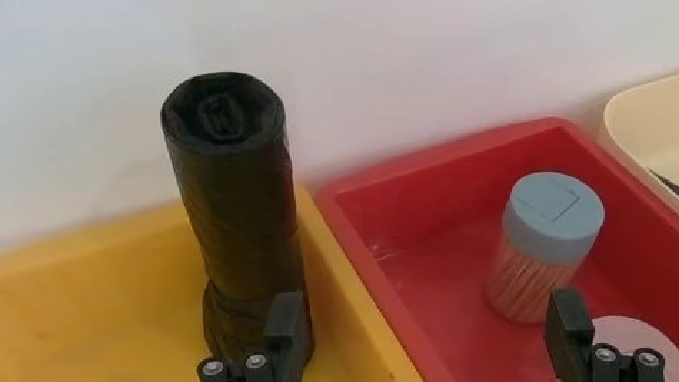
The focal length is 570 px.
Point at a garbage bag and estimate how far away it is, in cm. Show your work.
Position in the image: (235, 221)
Edges: (190, 224), (295, 202)
Size in pixels = √((295 - 190)² + (224 - 202)²) = 107 px
Real size ≈ 4.0 cm
Distance = focal length · real size / size in pixels = 570 · 4.0 / 107 = 21.3 cm
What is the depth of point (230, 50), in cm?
24.4
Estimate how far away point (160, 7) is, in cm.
21.8
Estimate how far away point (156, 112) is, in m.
0.249
